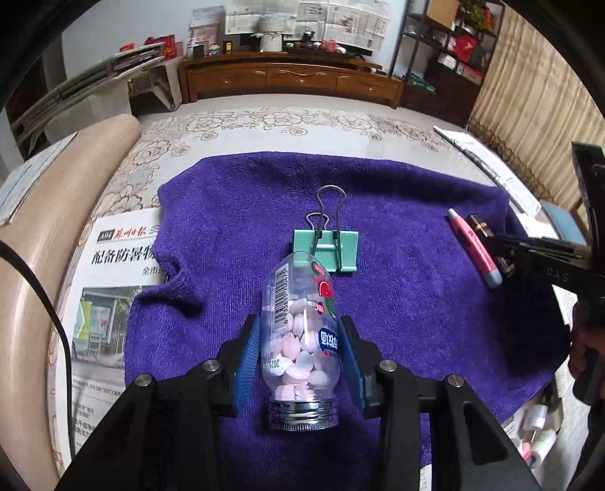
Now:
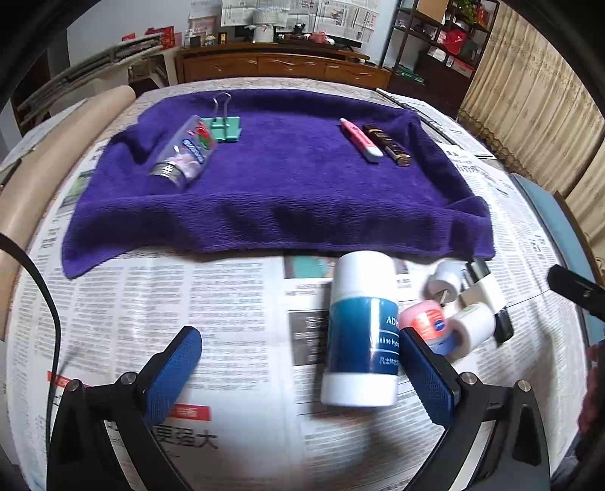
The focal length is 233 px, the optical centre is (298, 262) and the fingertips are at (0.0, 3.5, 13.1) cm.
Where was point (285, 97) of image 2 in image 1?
[392, 177]
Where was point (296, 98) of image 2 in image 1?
[405, 179]
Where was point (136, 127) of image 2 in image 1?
[183, 277]
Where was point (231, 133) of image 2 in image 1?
[347, 262]
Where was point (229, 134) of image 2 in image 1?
[344, 262]
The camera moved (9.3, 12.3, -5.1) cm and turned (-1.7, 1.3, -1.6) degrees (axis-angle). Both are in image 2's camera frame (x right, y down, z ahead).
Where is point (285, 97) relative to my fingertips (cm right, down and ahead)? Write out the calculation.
In image 1: (392, 177)
Lens distortion: too large to triangulate
Depth by eye ≈ 23.0 cm
Right of the camera ≈ -1.6 cm
Down from the camera ≈ -20.0 cm
From the fingertips = (right, down, depth) - fingertips = (-1.6, -20.0, 23.0) - (0.0, 3.5, 13.1) = (-1.6, -23.5, 9.9) cm
Would the fingertips close on that exact spot? no
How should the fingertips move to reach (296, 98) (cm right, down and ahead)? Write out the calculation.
In image 1: (405, 179)
Lens distortion: too large to triangulate
Depth by eye ≈ 23.2 cm
Right of the camera ≈ -0.3 cm
Down from the camera ≈ -20.0 cm
From the fingertips = (right, down, depth) - fingertips = (-0.3, -20.0, 23.2) - (0.0, 3.5, 13.1) = (-0.3, -23.5, 10.1) cm
Would the fingertips close on that exact spot? no
